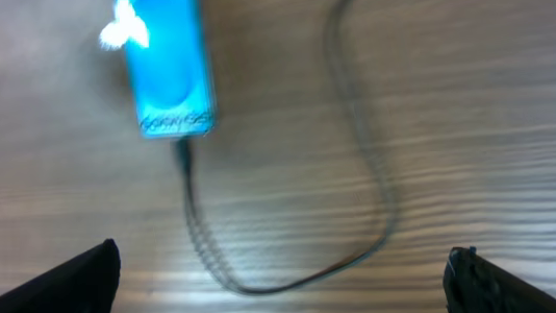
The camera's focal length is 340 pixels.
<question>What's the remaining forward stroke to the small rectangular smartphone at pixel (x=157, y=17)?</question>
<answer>That'd be 21.4 centimeters.</answer>
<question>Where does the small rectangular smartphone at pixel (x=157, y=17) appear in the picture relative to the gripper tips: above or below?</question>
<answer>The small rectangular smartphone at pixel (x=157, y=17) appears above the gripper tips in the picture.</answer>
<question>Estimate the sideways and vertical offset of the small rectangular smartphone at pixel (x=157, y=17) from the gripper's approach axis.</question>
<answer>You'd move 10.2 centimeters left and 4.7 centimeters up.</answer>
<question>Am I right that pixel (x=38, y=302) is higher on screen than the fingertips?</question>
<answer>No.</answer>
